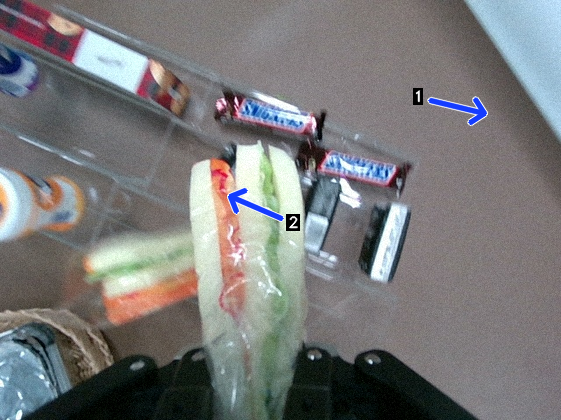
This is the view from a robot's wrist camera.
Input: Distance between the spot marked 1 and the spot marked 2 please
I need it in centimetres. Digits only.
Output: 45
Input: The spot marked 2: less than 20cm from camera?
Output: Yep
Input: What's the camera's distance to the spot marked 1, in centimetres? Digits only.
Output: 46
